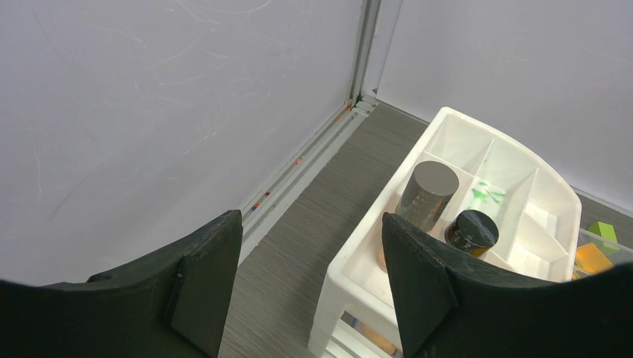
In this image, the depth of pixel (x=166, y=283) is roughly 75 millimetres.
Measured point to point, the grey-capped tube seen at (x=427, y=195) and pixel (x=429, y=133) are 130 millimetres apart.
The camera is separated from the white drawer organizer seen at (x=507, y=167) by 334 millimetres.
